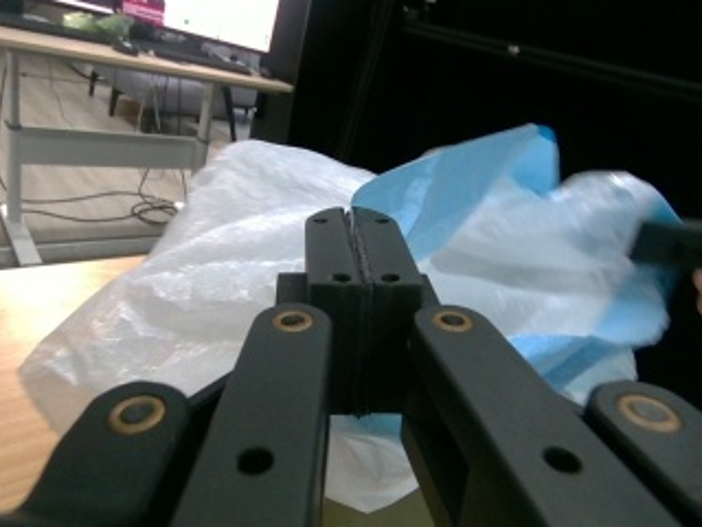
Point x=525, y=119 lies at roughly 135.2 cm from the camera.
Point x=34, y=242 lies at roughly 160.7 cm from the camera.
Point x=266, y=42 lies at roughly 196.2 cm from the camera.
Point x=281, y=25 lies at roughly 186.2 cm from the camera.
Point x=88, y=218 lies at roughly 197.7 cm from the camera.
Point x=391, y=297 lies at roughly 8.7 cm from the camera.
